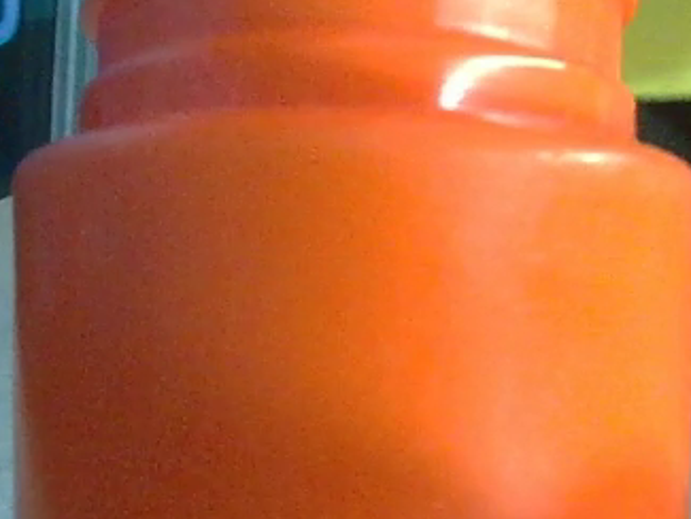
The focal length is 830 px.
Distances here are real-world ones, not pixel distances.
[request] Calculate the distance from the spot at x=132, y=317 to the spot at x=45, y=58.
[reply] Around 76.7 cm.
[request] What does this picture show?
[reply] A close-up of a smooth orange plastic container with a narrower, ridged upper part, in front of a blurry background.
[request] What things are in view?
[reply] Orange bottle-like container, yellow-green area, dark background areas, pale surface
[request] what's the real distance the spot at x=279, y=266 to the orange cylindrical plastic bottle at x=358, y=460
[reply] Around 1.2 cm, point to point.
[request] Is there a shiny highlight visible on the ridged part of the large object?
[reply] Yes, there is.
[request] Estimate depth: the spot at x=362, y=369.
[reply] Maybe 4.7 cm.
